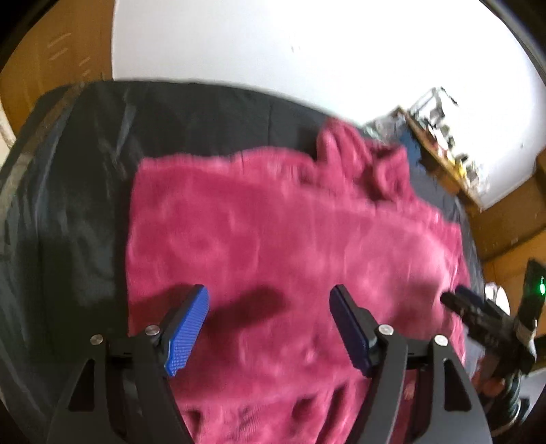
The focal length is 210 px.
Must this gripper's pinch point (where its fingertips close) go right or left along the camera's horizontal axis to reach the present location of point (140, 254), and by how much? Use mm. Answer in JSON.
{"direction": "left", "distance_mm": 89}

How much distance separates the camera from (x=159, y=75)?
1.022 metres

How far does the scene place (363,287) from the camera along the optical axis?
147 mm

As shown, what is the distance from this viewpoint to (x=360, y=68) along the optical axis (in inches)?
39.76

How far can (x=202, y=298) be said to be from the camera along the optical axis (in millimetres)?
107

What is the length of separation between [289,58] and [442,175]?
4.851 ft

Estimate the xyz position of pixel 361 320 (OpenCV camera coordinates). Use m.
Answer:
(0.039, 0.039, 0.079)

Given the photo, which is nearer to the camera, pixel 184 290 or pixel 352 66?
pixel 184 290

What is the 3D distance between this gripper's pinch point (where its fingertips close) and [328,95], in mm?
1559

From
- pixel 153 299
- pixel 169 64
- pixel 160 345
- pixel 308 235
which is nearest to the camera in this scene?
pixel 160 345

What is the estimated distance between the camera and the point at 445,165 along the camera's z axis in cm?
117.9

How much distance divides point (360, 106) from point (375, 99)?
14.5 centimetres

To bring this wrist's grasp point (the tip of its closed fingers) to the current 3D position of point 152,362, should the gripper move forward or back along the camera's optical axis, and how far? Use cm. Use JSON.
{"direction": "back", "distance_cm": 7.9}

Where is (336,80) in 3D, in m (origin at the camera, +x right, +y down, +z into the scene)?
(0.441, -1.038, 1.126)

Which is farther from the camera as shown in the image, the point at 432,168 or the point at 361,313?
the point at 432,168

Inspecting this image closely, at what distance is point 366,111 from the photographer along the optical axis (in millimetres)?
1336

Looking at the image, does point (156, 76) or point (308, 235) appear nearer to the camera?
point (308, 235)

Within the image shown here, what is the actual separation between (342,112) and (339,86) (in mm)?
247

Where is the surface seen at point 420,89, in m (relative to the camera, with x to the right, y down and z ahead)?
(1.139, -1.085, 1.029)

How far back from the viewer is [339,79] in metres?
1.116

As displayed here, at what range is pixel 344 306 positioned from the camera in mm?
93

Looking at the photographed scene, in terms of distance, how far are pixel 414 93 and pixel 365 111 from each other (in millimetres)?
476

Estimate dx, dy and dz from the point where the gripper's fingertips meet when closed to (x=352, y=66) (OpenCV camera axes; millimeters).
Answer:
(533, -1130, 874)

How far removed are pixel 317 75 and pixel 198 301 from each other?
1.516 metres

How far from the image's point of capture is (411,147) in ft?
4.063

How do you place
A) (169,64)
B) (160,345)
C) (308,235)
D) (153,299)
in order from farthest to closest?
(169,64) > (308,235) > (153,299) > (160,345)

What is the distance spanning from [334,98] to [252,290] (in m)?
1.585
